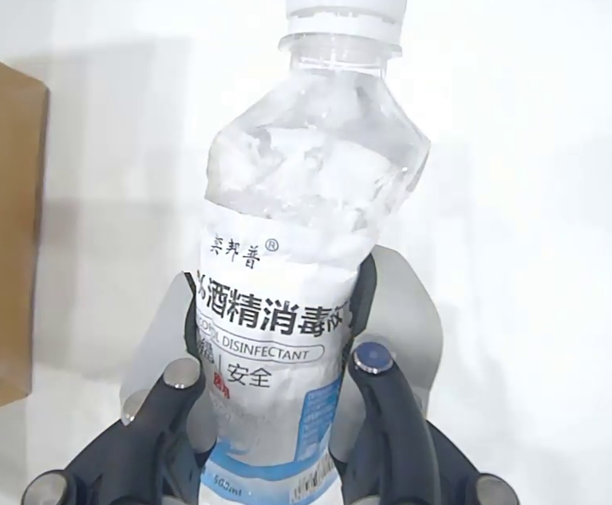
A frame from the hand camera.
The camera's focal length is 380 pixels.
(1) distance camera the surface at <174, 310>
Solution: 106 mm
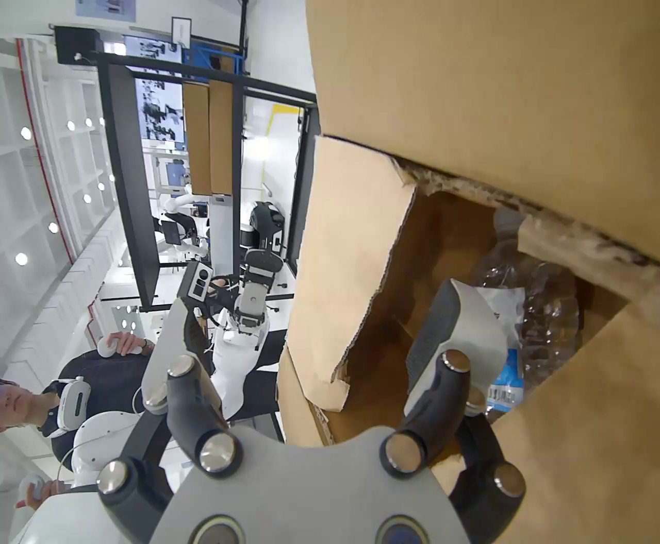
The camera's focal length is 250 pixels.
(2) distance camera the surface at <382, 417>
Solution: 243 mm
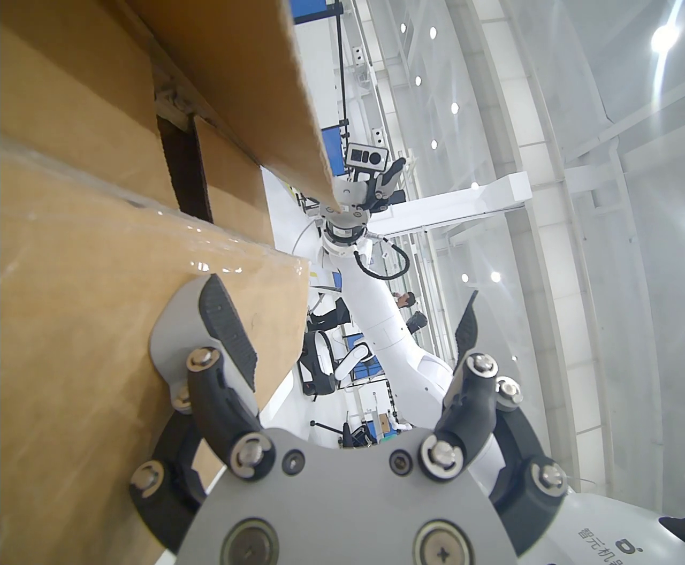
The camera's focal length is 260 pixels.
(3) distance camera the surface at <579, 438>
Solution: 5327 mm
